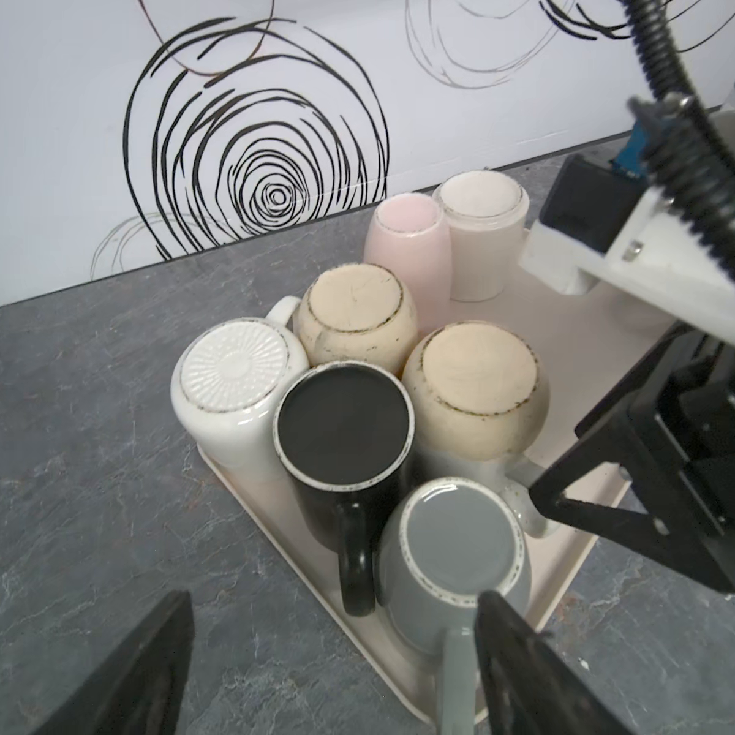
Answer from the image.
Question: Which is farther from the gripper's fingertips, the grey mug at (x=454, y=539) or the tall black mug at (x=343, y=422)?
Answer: tall black mug

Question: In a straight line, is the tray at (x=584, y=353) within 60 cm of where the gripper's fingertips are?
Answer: Yes

